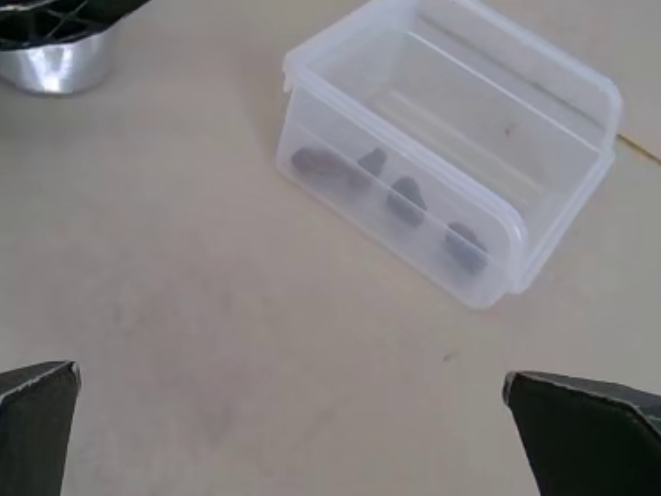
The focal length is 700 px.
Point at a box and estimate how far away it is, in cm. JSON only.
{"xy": [442, 126], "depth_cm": 29.5}
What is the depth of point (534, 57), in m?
0.27
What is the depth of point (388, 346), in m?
0.23
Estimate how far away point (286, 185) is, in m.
0.26
